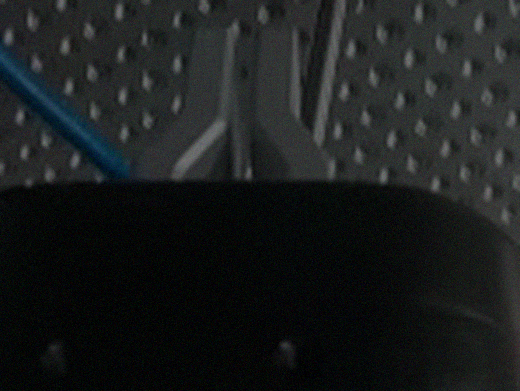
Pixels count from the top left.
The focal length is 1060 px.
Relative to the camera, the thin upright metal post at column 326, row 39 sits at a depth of 30.7 cm.
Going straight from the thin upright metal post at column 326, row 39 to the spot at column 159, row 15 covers 7.6 cm.
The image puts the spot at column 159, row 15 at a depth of 35.8 cm.
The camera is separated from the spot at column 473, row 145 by 38.0 cm.
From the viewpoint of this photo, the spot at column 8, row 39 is 38.0 cm away.
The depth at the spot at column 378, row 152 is 39.1 cm.
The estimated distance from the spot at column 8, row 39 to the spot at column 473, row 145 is 17.0 cm.
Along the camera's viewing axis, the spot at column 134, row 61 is 37.6 cm out.
